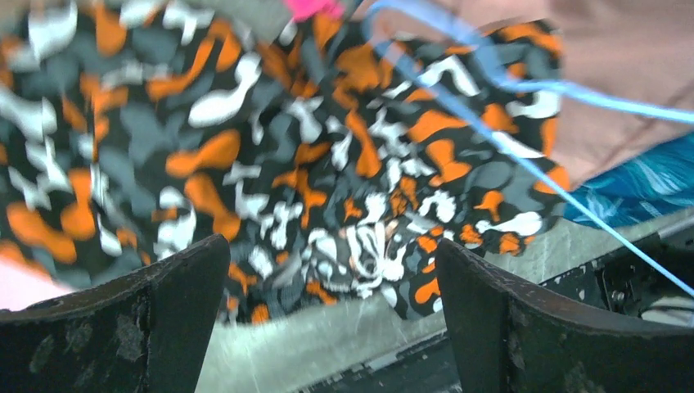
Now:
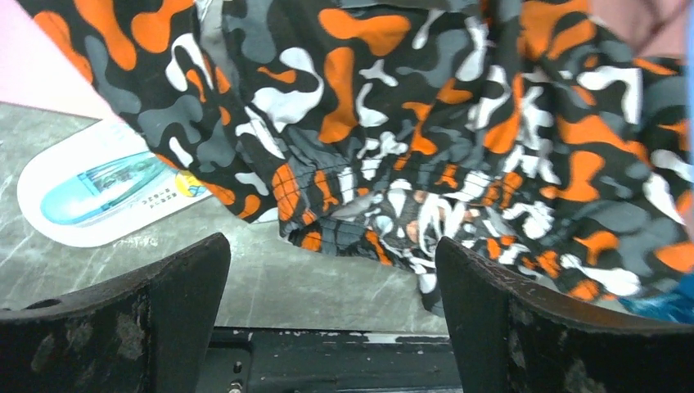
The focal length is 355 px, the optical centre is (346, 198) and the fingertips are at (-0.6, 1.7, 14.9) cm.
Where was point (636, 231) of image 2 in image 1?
[509, 180]
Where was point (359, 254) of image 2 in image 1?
[304, 307]
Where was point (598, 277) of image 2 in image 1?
[509, 228]
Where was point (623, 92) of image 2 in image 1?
[451, 77]
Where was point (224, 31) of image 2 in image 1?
[116, 207]
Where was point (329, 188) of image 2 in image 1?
[244, 273]
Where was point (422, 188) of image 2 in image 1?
[337, 228]
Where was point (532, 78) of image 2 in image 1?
[374, 105]
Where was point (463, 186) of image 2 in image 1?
[367, 210]
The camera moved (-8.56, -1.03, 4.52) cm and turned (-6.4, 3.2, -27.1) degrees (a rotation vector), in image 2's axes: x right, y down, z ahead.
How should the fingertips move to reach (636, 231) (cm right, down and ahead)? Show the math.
Match in image 1: (509, 180)
Lens distortion: small
Without the rotation = (509, 180) rotated by (6.4, -3.2, 27.1) degrees = (486, 213)
Disparity in x = 486 − 636 = -150 px
Pixels from centre = 486 − 346 = 140 px
Depth = (focal length × move right − pixels from centre × move ahead) ÷ disparity = (355 × (-8.56) − 140 × 4.52) ÷ (-150) = (-3038.8 − 632.8) ÷ (-150) = -3671.6 ÷ (-150) = 24.5 cm
Right of the camera ≈ 20.4 cm
Down from the camera ≈ 2.3 cm
From the fingertips = (right, down, depth) − fingertips = (20.4, 2.3, 24.5) − (-0.6, 1.7, 14.9) = (21.0, 0.6, 9.6) cm
Between the fingers? no
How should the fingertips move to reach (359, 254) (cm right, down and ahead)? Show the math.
Match in image 1: (304, 307)
Lens distortion: small
Without the rotation = (304, 307) rotated by (6.4, -3.2, 27.1) degrees = (250, 232)
Disparity in x = 250 − 359 = -109 px
Pixels from centre = 250 − 346 = -96 px
Depth = (focal length × move right − pixels from centre × move ahead) ÷ disparity = (355 × (-8.56) − (-96) × 4.52) ÷ (-109) = (-3038.8 − (-433.92)) ÷ (-109) = -2604.88 ÷ (-109) = 23.9 cm
Right of the camera = (x − centre x) × depth ÷ focal length = (359 − 346) × 23.9 ÷ 355 = 0.9 cm
Down from the camera = (y − centre y) × depth ÷ focal length = (254 − 198) × 23.9 ÷ 355 = 3.8 cm
From the fingertips = (right, down, depth) − fingertips = (0.9, 3.8, 23.9) − (-0.6, 1.7, 14.9) = (1.5, 2.1, 9.0) cm
Between the fingers? no
